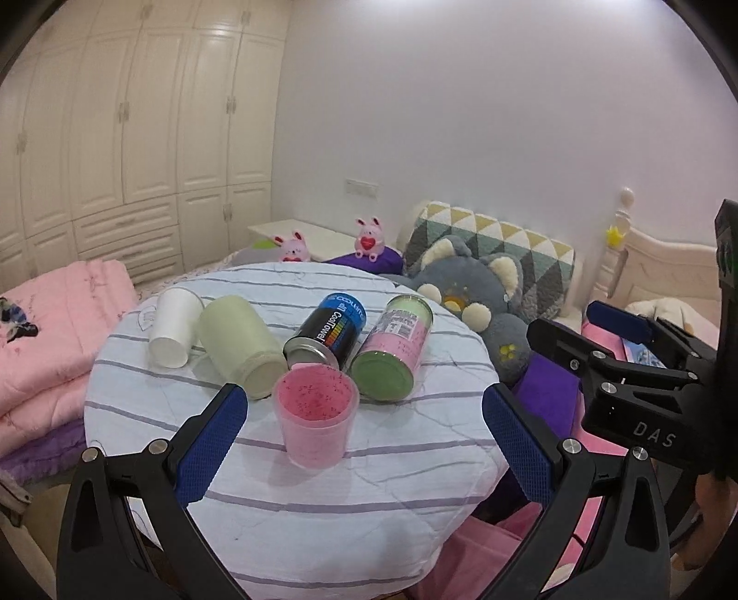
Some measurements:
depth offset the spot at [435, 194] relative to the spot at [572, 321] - 43.7 cm.
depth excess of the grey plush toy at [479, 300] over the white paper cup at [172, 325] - 57.4 cm.
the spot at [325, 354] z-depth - 27.0 cm.
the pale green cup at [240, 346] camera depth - 25.3 cm.
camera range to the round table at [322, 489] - 18.6 cm.
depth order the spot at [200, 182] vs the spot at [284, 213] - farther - The spot at [284, 213].
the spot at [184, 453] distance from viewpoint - 6.2 cm.
